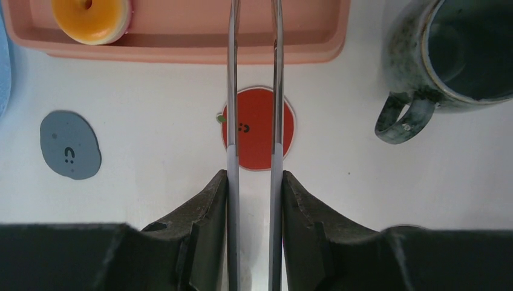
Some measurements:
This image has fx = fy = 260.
Question: Align with the tray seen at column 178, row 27: left or right?
Answer: Left.

Question: Distance from the jaw tips to the tray along the approach axis? A rough figure will do.
Answer: 7 in.

